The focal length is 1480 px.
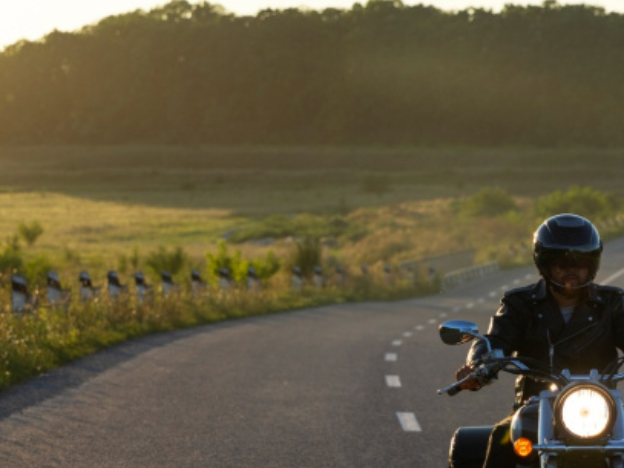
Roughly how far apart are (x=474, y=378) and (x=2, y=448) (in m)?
5.99

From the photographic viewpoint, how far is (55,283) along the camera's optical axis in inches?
1024

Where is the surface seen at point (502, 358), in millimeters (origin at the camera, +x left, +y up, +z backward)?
(-743, -485, -5730)

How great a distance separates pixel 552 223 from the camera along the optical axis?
5.96 metres

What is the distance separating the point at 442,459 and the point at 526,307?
4952mm

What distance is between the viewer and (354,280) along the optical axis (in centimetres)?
4969

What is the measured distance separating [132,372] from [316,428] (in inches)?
220

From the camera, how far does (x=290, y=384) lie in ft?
54.1

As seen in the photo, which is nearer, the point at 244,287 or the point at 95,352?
the point at 95,352

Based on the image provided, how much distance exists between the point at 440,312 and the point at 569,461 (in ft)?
107

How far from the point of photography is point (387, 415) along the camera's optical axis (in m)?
13.6

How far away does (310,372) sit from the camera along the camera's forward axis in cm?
1817

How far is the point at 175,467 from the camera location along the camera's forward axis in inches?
402

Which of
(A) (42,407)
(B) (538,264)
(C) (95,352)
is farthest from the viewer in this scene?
(C) (95,352)

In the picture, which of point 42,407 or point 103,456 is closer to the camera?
point 103,456

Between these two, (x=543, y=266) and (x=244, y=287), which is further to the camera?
(x=244, y=287)

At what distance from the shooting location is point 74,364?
1857 cm

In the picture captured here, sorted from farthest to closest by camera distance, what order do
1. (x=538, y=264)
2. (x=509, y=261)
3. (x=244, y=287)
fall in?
(x=509, y=261) → (x=244, y=287) → (x=538, y=264)

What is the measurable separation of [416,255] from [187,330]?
137ft

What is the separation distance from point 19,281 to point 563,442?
18.0 meters

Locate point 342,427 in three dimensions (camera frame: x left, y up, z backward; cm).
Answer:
(-26, -167, -1265)

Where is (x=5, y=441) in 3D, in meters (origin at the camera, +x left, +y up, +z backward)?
(2.36, -1.59, -11.37)

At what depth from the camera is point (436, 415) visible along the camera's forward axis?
13.7 meters
